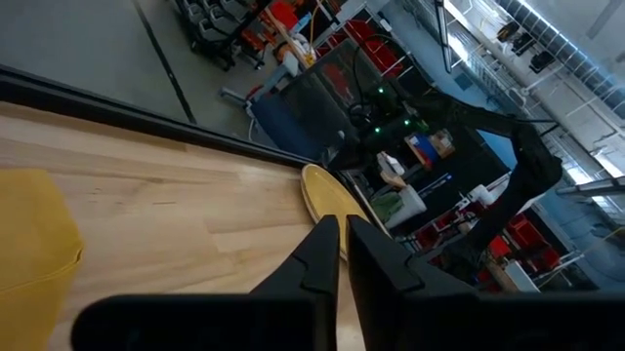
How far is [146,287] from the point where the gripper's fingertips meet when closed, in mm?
193

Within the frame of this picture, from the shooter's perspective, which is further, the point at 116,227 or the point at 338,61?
the point at 338,61

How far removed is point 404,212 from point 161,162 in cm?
319.3

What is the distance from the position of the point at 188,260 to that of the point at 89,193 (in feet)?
0.316

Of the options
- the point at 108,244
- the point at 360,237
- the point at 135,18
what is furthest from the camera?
the point at 135,18

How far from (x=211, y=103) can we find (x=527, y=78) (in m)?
3.341

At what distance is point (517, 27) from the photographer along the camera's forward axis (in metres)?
3.353

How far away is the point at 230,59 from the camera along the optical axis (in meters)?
2.724

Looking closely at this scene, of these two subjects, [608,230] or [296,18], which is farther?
[608,230]

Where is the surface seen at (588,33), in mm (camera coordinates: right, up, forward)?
(2491, 1323, 2854)

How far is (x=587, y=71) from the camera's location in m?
3.053

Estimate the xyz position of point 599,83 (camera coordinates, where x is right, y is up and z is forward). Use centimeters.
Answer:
(274.8, 92.3, 302.7)

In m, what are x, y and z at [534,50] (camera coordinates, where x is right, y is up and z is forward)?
(2.339, 1.369, 3.330)

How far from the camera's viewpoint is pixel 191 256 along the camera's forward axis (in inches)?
11.33

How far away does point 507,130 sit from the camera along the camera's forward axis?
0.619 m

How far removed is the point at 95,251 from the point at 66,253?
2.7cm

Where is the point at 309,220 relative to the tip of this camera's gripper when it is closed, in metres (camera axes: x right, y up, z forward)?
(-0.020, -0.053, 0.429)

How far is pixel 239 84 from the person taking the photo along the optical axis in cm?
277.4

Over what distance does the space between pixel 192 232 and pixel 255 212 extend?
121 millimetres

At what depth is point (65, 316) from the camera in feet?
0.604

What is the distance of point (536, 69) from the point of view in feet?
11.053

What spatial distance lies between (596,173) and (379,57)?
2706 millimetres

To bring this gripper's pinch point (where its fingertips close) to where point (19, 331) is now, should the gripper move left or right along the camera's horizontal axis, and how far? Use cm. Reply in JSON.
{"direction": "left", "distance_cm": 15.9}

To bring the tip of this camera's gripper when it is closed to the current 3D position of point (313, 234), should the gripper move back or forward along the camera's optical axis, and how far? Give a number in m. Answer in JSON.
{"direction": "back", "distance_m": 0.022}

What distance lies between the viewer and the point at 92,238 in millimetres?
225

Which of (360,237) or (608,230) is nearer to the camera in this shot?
(360,237)

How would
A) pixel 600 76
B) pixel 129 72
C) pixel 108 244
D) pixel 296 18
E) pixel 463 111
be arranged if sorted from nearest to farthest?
pixel 108 244 → pixel 463 111 → pixel 129 72 → pixel 296 18 → pixel 600 76
